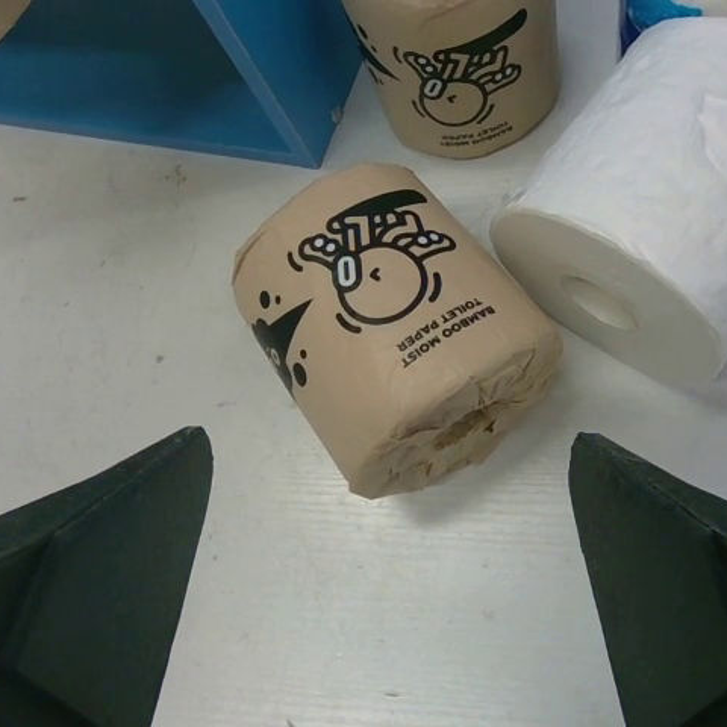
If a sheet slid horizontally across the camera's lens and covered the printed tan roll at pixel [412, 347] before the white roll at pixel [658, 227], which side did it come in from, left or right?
left
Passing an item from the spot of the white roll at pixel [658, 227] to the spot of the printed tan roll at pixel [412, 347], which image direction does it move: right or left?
left
